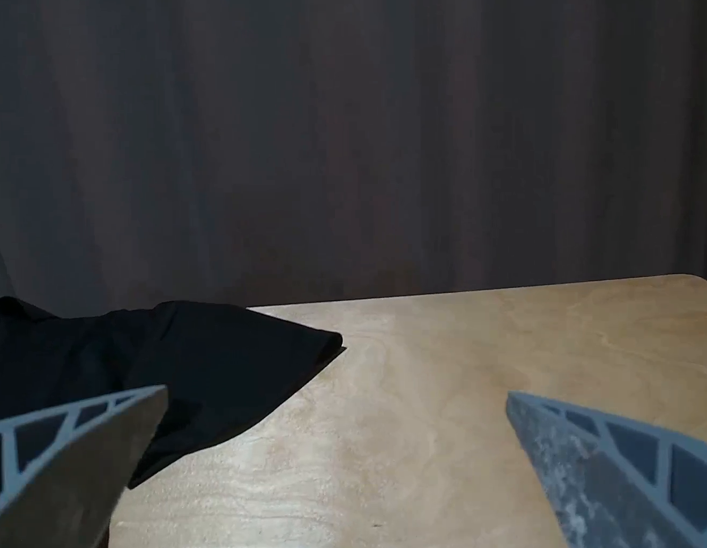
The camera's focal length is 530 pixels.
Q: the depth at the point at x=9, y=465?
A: Estimated at 72 millimeters.
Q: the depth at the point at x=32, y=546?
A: Estimated at 69 millimeters.
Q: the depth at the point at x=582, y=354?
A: Estimated at 347 millimeters.
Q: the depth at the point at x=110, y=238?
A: Estimated at 1060 millimeters.
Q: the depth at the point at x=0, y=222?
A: Estimated at 1009 millimeters.
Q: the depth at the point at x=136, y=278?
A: Estimated at 1099 millimeters.
